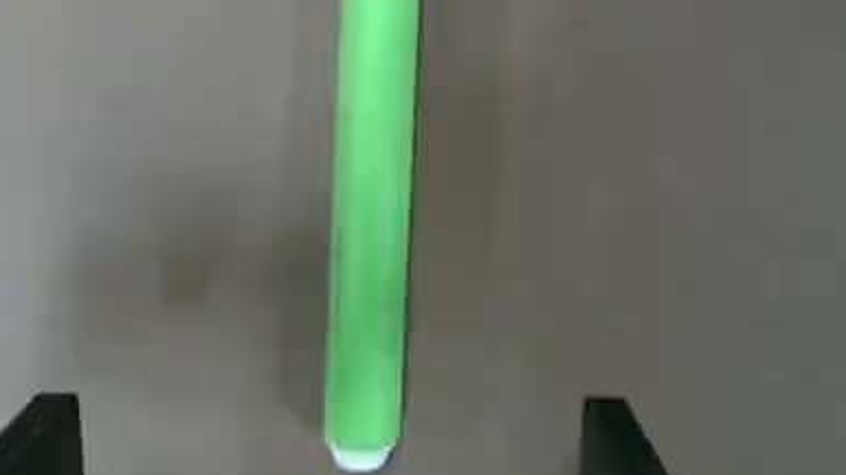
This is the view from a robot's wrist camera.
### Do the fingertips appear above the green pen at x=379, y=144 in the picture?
no

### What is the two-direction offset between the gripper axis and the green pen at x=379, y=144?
0.3 in right, then 1.8 in up

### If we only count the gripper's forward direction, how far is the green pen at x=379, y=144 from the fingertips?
~0.8 in

